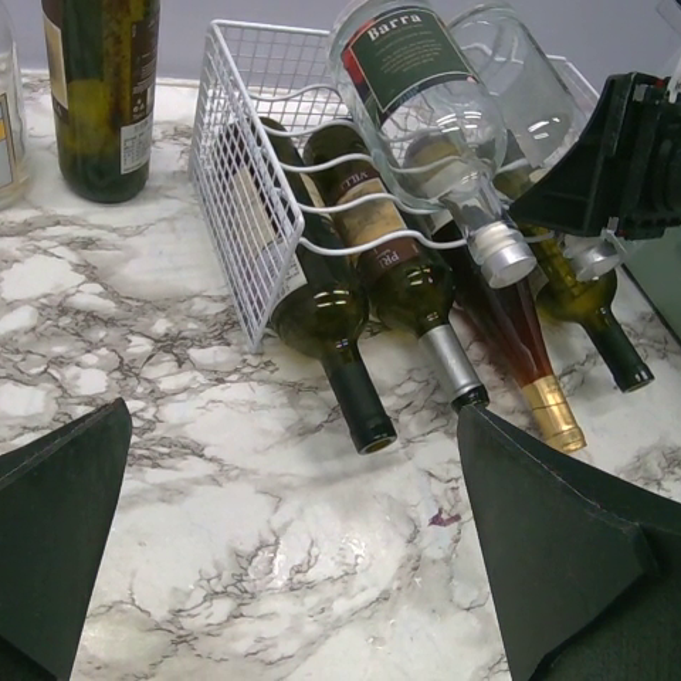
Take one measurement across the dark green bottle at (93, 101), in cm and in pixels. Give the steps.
Physical size ≈ 7.1 cm
Opposite edges: (53, 101), (152, 101)
Size in the image = 152 - 53 = 99 px
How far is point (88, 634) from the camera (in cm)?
30.7
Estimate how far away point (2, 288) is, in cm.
40.5
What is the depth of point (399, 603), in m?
0.367
